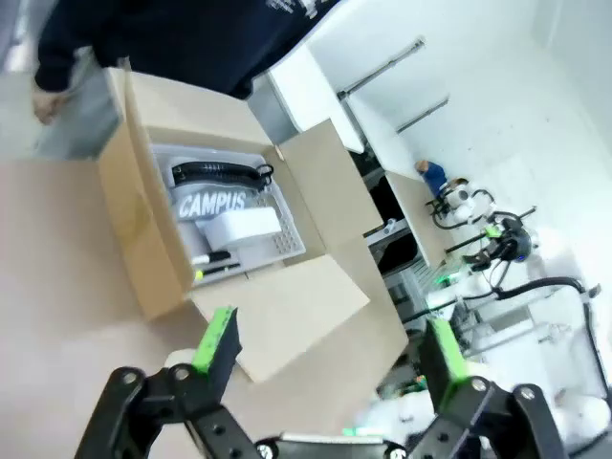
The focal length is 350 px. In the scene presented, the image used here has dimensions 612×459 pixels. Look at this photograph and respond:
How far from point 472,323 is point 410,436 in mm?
1785

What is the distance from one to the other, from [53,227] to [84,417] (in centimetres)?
24.0

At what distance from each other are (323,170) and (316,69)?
1170 mm

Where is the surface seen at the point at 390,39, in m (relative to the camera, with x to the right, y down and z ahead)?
(0.561, -1.294, 2.005)

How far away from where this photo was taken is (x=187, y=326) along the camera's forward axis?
1.555 feet

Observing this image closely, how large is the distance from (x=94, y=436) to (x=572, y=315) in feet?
11.14

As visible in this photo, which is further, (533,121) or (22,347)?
(533,121)

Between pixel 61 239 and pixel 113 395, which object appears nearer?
pixel 113 395

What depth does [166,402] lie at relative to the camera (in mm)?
89

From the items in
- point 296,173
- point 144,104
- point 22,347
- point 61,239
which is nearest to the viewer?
point 22,347

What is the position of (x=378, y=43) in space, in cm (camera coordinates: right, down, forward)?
(47.4, -125.7, 200.9)

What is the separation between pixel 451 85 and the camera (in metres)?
2.90

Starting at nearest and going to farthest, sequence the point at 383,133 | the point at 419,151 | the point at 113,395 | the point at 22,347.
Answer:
the point at 113,395 < the point at 22,347 < the point at 383,133 < the point at 419,151

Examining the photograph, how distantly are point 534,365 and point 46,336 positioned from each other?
2159 mm

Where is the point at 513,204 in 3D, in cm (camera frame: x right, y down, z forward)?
(188.3, -27.6, 274.4)

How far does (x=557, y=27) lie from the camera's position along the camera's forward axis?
2033mm

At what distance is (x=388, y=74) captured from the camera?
93.33 inches

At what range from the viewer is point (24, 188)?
0.34m

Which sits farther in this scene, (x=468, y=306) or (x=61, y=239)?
(x=468, y=306)

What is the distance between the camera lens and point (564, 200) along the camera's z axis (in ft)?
8.16

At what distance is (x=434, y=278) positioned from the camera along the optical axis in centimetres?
218.4

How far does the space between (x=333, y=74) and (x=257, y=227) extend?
192.9 cm

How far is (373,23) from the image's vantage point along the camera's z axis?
180.4 cm
